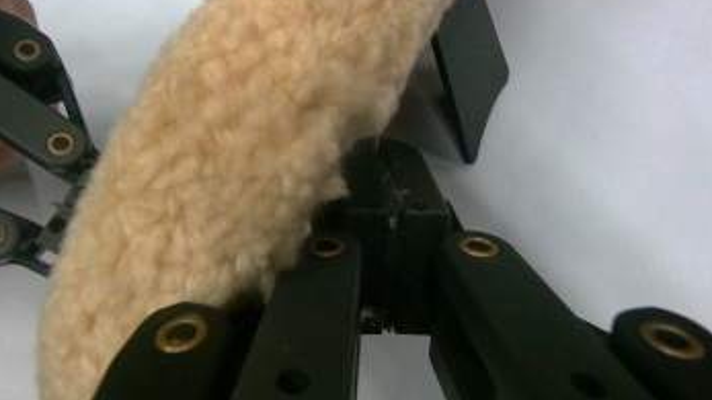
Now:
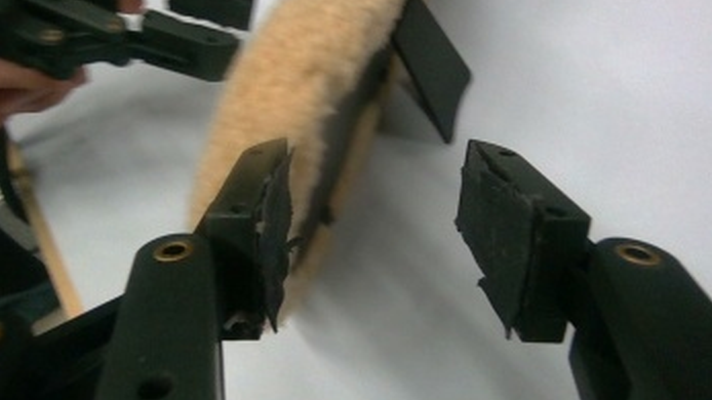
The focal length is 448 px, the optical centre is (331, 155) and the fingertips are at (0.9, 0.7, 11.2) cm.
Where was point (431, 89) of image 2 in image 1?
[462, 94]
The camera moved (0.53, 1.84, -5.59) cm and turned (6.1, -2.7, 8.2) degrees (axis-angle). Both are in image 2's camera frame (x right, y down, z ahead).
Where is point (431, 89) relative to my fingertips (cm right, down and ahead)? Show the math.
Same point in image 1: (462, 94)
Lens distortion: small
Without the rotation = (462, 94) rotated by (-6.1, 2.7, -8.2) degrees = (477, 122)
Parallax in x = 477 - 431 = 46 px
Pixels from centre = 477 - 331 = 146 px
Depth = (focal length · move right - pixels from centre · move ahead) / parallax = (448 · 0.53 - 146 · (-5.59)) / 46 = (237.44 - (-816.14)) / 46 = 1053.58 / 46 = 22.9 cm
Right of the camera = (x - centre x) · depth / focal length = (431 - 331) · 22.9 / 448 = 5.1 cm
Down from the camera = (y - centre y) · depth / focal length = (89 - 155) · 22.9 / 448 = -3.4 cm
Offset = (right, down, depth) - fingertips = (5.1, -3.4, 22.9) - (0.9, 0.7, 11.2) = (4.2, -4.1, 11.7) cm
Between the fingers? no
